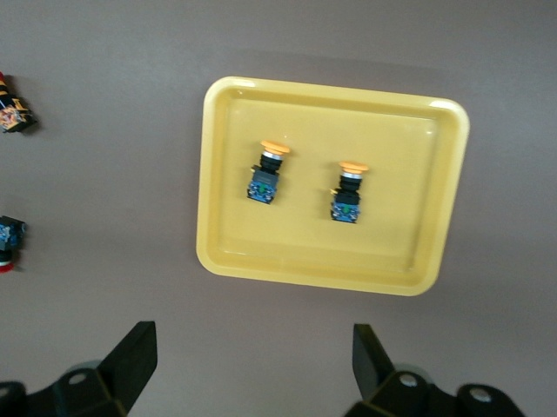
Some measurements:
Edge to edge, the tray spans 0.335 m.
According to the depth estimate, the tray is 0.418 m from the camera.
